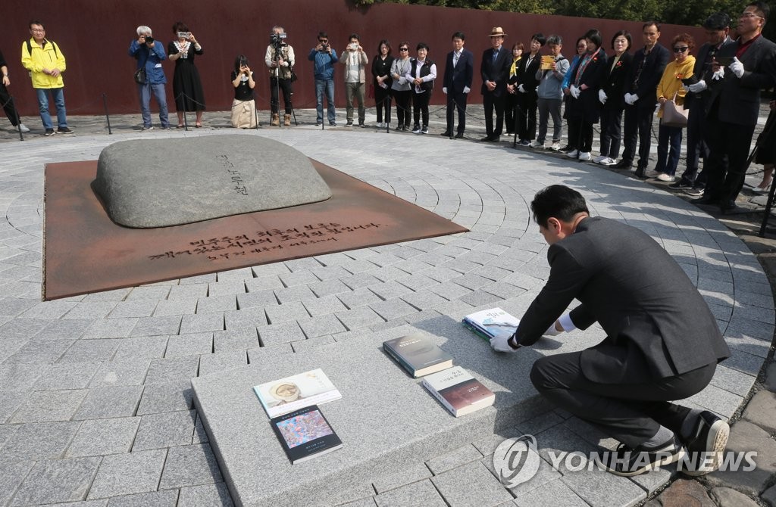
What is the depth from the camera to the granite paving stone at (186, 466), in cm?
245.9
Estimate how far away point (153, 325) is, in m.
3.635
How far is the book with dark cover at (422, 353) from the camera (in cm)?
306.1
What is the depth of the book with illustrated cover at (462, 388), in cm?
275.8
